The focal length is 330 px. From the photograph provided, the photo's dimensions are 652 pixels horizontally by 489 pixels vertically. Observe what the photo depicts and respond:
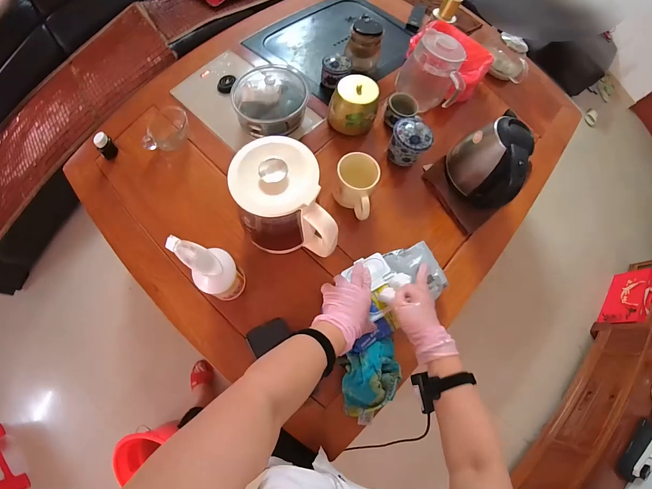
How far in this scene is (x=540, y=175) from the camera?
0.773m

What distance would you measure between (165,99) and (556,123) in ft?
3.698

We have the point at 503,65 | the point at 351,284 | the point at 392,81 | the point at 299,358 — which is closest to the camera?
the point at 299,358

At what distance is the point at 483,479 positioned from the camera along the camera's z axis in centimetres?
29.0

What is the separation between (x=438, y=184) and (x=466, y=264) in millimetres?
192

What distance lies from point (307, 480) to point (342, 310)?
0.981 feet

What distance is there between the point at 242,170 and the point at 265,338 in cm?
31.2

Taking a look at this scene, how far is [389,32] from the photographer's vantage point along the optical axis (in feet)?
2.829

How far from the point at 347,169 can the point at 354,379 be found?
382 millimetres

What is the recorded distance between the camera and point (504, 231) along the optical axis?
70.3 cm

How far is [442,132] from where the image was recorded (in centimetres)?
77.1

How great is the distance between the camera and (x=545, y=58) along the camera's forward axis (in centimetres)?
141.3

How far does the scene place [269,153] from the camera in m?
0.470

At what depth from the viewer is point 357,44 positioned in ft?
2.330

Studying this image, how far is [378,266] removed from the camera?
2.034 feet

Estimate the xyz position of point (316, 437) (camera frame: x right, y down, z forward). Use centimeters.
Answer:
(-2.7, 37.9, 57.2)

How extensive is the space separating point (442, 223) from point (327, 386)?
42.9 centimetres

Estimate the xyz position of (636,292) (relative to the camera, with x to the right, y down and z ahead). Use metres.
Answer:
(1.662, 0.212, 1.171)

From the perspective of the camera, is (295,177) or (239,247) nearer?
(295,177)

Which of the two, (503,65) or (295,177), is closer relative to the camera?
(295,177)

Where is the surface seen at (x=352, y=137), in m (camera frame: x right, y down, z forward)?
(0.057, -0.248, 0.731)

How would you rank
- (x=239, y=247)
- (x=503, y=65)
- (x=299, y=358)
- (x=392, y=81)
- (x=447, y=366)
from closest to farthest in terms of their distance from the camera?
(x=299, y=358) → (x=447, y=366) → (x=239, y=247) → (x=392, y=81) → (x=503, y=65)

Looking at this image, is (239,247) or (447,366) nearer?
(447,366)
